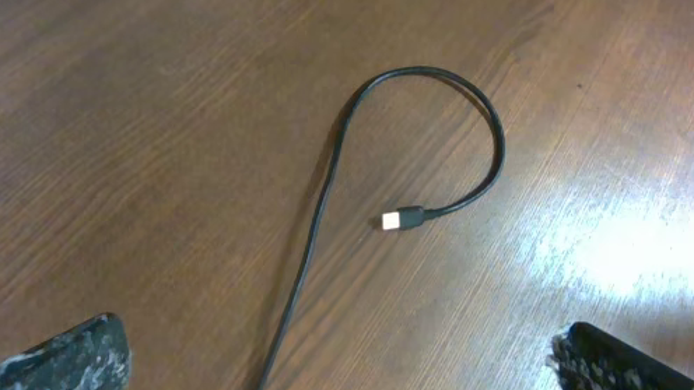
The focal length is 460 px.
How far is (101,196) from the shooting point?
1.011ft

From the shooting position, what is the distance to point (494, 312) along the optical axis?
0.336 m

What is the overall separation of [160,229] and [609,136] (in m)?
0.401

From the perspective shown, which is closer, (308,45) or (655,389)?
(655,389)

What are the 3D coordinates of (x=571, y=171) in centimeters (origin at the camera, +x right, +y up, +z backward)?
(20.0, 2.1, -39.9)

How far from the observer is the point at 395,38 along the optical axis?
1.358 feet

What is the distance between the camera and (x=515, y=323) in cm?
33.6

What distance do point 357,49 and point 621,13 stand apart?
1.073ft

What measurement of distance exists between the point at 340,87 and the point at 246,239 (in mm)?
152

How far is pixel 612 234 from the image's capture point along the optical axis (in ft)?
1.259

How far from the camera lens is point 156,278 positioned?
0.296 metres

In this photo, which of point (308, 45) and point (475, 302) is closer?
point (475, 302)

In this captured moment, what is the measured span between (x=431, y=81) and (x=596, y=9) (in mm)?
244

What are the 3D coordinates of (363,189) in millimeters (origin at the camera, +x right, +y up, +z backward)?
(13, 5, -350)

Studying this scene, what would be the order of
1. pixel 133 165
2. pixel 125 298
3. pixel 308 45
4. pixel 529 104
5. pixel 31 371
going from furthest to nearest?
pixel 529 104 > pixel 308 45 > pixel 133 165 > pixel 125 298 > pixel 31 371

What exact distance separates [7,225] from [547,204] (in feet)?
1.300

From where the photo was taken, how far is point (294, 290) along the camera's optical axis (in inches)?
12.20

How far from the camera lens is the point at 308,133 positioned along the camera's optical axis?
0.359 metres

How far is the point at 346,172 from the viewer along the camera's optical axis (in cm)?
35.3

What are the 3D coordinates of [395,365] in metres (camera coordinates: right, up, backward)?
(0.033, -0.114, -0.307)

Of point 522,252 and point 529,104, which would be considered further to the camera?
point 529,104

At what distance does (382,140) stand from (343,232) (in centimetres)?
8.6

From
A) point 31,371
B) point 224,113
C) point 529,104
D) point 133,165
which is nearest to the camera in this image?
point 31,371
